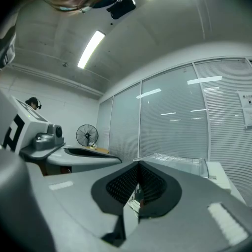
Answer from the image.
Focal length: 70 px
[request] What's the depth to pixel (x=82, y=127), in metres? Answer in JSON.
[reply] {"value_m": 2.573}
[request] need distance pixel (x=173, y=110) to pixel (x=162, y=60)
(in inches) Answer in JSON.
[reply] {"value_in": 45.1}
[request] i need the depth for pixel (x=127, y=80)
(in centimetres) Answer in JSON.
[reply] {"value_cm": 182.9}
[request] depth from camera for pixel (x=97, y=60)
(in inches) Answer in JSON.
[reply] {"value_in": 78.6}
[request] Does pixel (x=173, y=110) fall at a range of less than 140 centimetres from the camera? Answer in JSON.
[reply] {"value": true}
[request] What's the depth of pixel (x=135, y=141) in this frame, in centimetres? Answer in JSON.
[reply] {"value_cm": 137.4}
